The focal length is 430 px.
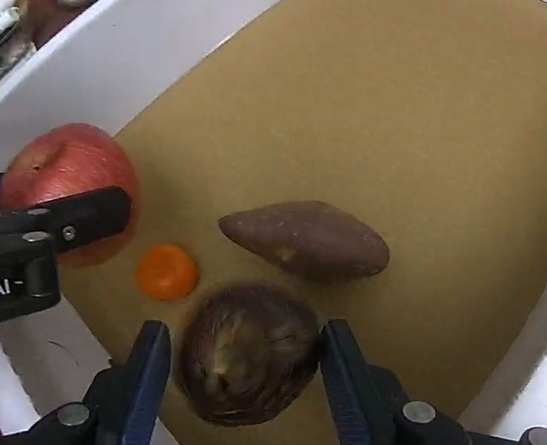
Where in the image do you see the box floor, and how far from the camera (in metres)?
(411, 105), 0.272 metres

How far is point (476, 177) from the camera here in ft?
0.789

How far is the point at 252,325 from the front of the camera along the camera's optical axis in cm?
11.5

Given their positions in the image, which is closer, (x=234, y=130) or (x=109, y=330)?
(x=109, y=330)

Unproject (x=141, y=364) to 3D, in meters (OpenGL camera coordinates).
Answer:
(-0.030, -0.033, -0.093)

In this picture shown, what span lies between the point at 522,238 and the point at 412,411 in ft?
0.606

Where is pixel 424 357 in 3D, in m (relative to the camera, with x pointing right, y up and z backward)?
(0.078, -0.068, -0.203)

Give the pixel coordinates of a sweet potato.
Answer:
(306, 239)

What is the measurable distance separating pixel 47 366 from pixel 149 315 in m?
0.084

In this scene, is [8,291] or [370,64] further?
[370,64]

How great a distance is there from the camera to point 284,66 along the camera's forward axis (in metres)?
0.310

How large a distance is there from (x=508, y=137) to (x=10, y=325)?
0.985 feet

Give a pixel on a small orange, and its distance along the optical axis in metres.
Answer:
[168, 271], 0.228 metres

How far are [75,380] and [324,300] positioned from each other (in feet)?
0.436

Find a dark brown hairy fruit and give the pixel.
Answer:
(250, 364)

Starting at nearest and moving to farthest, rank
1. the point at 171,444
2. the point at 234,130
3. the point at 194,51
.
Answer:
the point at 171,444, the point at 234,130, the point at 194,51

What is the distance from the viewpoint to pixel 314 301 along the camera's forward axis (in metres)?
0.228

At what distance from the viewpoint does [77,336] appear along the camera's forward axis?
0.723 ft

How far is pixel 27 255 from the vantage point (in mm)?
97

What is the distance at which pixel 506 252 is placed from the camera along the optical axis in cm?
21.8

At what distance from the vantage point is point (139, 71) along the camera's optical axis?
29.4 centimetres
